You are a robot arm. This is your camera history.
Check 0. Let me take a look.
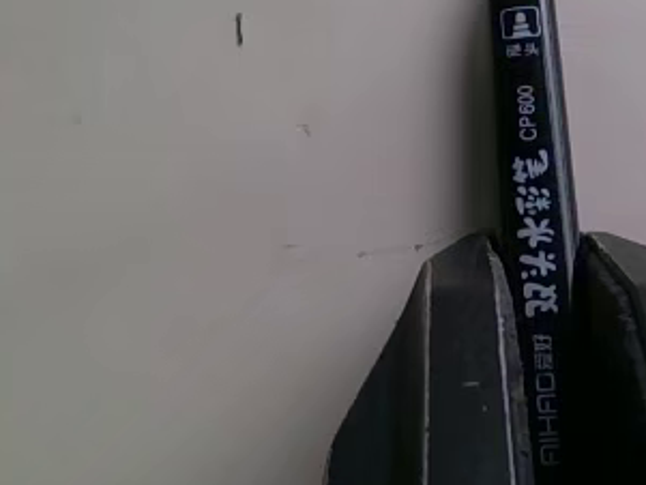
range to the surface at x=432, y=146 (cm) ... 11.4
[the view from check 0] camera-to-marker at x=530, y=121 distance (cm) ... 10.0
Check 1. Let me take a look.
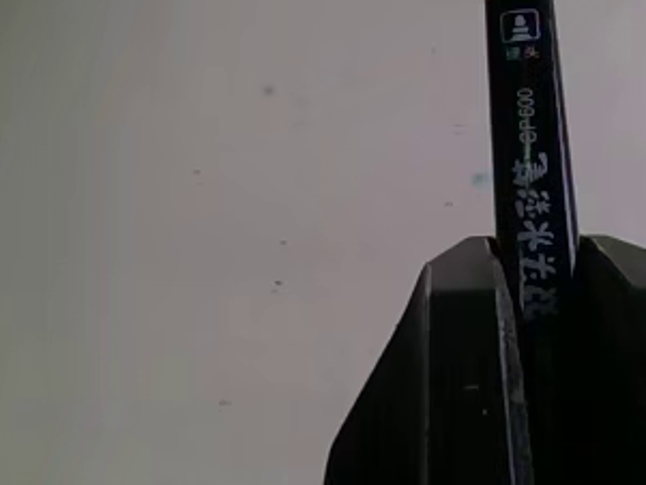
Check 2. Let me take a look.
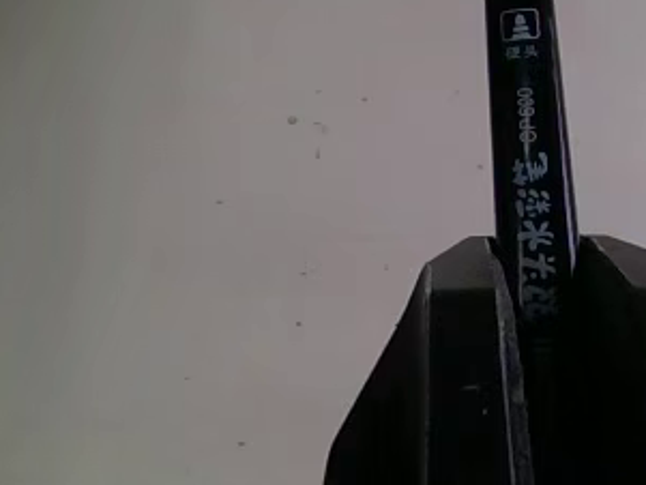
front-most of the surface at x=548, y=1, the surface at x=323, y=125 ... surface at x=548, y=1
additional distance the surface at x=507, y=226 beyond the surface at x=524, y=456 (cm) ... 3.1
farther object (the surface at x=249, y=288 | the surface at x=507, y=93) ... surface at x=249, y=288
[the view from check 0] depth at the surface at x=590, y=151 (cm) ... 11.0
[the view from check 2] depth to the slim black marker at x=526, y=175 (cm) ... 9.4
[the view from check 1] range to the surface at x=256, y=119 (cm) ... 21.1
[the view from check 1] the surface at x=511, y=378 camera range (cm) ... 6.7
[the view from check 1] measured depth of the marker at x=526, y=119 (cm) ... 9.7
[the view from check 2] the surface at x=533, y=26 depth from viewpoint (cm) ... 10.1
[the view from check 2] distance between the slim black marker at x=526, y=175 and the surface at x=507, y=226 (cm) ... 0.7
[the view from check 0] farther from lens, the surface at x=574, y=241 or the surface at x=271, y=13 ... surface at x=271, y=13
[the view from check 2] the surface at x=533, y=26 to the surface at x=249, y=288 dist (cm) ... 11.1
